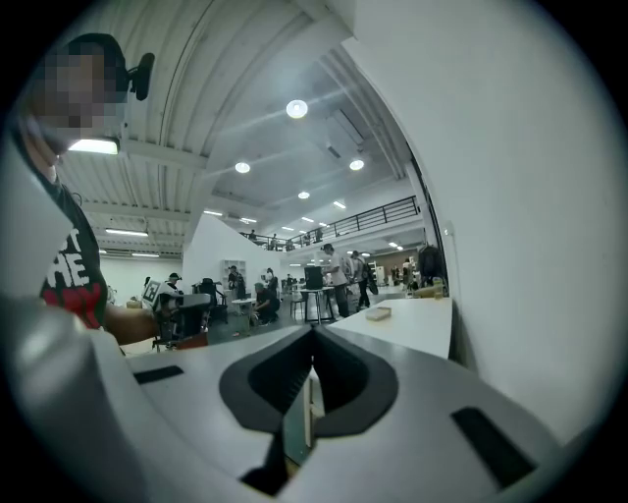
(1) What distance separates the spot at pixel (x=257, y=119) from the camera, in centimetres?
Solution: 342.9cm
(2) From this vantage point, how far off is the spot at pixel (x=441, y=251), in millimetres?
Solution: 3104mm
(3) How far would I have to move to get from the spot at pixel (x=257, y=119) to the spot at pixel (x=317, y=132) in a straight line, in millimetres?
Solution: 1920mm
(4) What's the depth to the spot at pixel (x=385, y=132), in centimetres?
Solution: 335.5cm
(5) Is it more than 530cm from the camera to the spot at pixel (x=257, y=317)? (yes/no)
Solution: no
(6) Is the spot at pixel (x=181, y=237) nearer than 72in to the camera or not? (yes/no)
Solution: no
